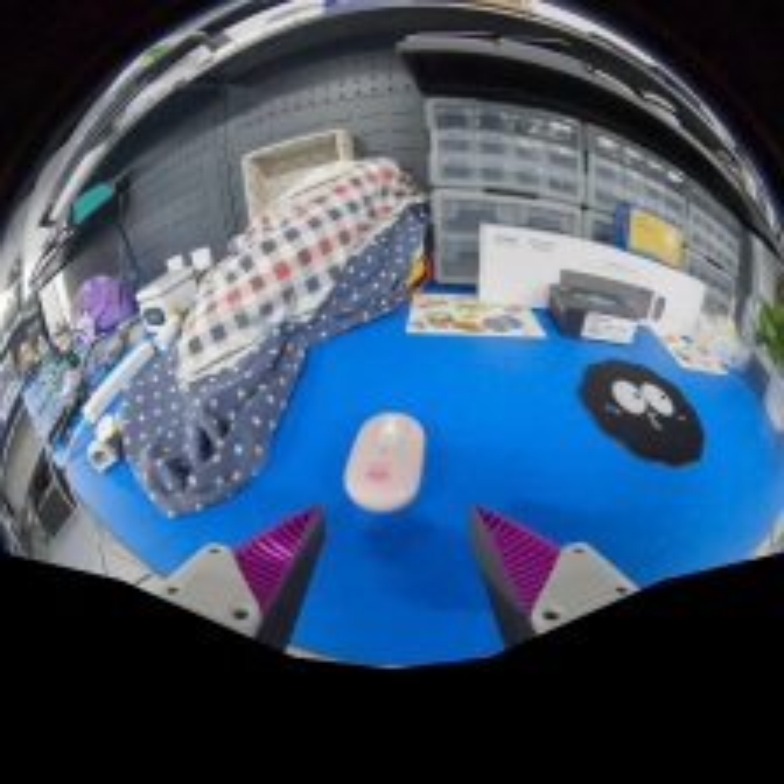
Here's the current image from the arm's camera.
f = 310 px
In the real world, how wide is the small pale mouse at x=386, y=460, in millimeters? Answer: 58 millimeters
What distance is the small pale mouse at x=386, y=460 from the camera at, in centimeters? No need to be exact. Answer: 23 centimeters
